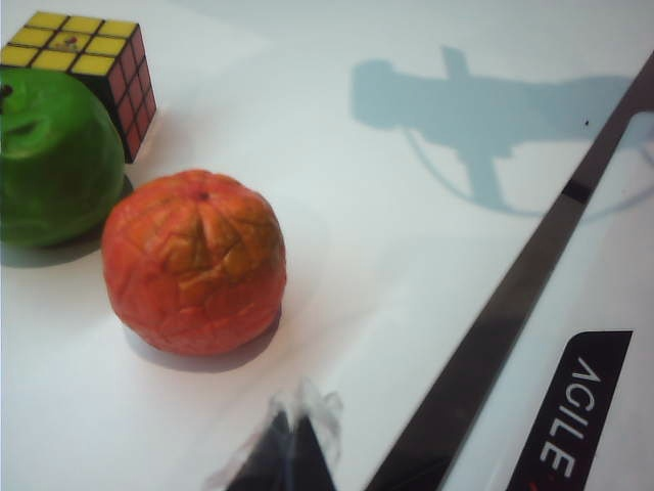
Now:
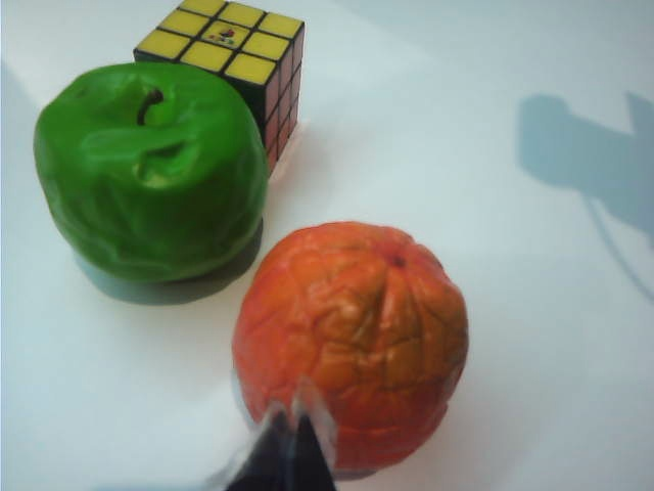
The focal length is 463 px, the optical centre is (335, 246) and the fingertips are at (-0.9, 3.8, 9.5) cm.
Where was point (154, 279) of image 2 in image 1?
[37, 240]
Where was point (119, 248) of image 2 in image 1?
[2, 213]
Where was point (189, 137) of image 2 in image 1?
[40, 117]
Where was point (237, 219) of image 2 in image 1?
[96, 178]
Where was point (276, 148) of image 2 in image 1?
[136, 130]
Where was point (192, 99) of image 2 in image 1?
[40, 90]
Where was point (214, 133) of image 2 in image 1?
[61, 112]
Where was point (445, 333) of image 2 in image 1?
[256, 230]
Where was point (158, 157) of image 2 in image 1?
[15, 134]
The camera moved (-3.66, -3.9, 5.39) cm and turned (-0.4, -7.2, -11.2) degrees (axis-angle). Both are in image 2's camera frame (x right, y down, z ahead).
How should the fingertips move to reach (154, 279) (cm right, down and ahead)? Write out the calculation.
Match in image 1: (37, 240)
Lens distortion: small
Corrected for the turn = (37, 240) rotated by (0.4, 7.2, 11.2) degrees = (120, 189)
Parallax in y = 189 - 279 = -90 px
Pixels from centre = 189 - 246 = -57 px
Depth = (focal length * move down - pixels from centre * move ahead) / parallax = (463 * (-3.9) - (-57) * 5.39) / (-90) = (-1805.7 - (-307.23)) / (-90) = -1498.47 / (-90) = 16.6 cm
Right of the camera = (x - centre x) * depth / focal length = (154 - 335) * 16.6 / 463 = -6.5 cm
Down from the camera = (y - centre y) * depth / focal length = (279 - 246) * 16.6 / 463 = 1.2 cm
Offset = (right, down, depth) - fingertips = (-6.5, 1.2, 16.6) - (-0.9, 3.8, 9.5) = (-5.6, -2.6, 7.1) cm
Between the fingers? no
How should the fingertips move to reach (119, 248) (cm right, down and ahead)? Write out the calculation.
Match in image 1: (2, 213)
Lens distortion: small
Corrected for the turn = (2, 213) rotated by (0.4, 7.2, 11.2) degrees = (95, 158)
Parallax in y = 158 - 248 = -90 px
Pixels from centre = 158 - 246 = -88 px
Depth = (focal length * move down - pixels from centre * move ahead) / parallax = (463 * (-3.9) - (-88) * 5.39) / (-90) = (-1805.7 - (-474.32)) / (-90) = -1331.38 / (-90) = 14.8 cm
Right of the camera = (x - centre x) * depth / focal length = (119 - 335) * 14.8 / 463 = -6.9 cm
Down from the camera = (y - centre y) * depth / focal length = (248 - 246) * 14.8 / 463 = 0.1 cm
Offset = (right, down, depth) - fingertips = (-6.9, 0.1, 14.8) - (-0.9, 3.8, 9.5) = (-6.0, -3.7, 5.3) cm
Between the fingers? no
